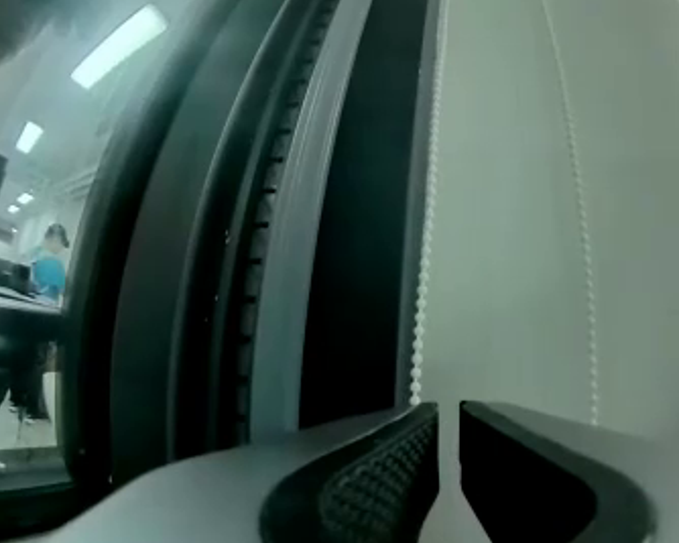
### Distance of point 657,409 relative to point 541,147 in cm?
16.9 cm.

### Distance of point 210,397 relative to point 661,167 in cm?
25.9 cm.

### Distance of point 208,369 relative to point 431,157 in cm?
16.5 cm.

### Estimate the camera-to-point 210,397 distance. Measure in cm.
12.4 cm.

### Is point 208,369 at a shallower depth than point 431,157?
Yes.

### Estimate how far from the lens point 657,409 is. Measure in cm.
9.5 cm.

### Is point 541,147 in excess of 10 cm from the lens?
Yes.

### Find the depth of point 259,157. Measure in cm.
13.7 cm.

